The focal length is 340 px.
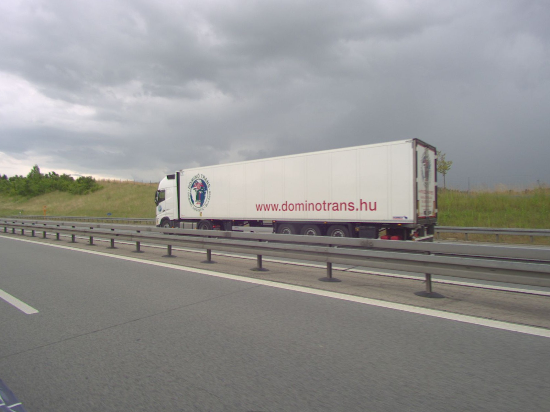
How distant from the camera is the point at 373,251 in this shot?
257 inches

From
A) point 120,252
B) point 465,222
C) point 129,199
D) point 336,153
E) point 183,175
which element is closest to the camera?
point 465,222

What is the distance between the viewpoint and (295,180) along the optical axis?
15.1 m

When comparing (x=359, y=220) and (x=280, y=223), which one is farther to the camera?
(x=280, y=223)

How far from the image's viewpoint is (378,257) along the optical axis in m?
6.47

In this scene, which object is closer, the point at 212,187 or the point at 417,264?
the point at 417,264

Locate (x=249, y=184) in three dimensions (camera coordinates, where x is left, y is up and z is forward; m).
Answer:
(1.25, 1.01, 16.77)

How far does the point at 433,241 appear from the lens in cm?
608

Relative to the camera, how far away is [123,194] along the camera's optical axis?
199 feet

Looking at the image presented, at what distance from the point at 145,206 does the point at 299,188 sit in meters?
38.4

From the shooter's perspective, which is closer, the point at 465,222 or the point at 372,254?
the point at 372,254

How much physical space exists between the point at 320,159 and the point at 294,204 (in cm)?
222

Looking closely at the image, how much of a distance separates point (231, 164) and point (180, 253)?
613 cm

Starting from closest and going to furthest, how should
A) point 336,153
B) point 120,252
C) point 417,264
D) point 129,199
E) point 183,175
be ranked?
point 417,264
point 120,252
point 336,153
point 183,175
point 129,199

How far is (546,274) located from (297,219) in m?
10.4

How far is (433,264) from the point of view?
19.4 feet

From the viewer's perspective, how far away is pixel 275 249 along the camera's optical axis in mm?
8027

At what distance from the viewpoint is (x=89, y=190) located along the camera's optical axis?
76341 mm

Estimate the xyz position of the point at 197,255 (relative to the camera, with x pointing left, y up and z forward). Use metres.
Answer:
(2.88, -1.79, 12.62)

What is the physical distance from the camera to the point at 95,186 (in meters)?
74.2

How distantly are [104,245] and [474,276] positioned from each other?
15.6 meters

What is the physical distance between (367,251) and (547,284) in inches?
118

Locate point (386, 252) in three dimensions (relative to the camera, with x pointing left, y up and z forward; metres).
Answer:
(-2.25, -0.92, 7.08)
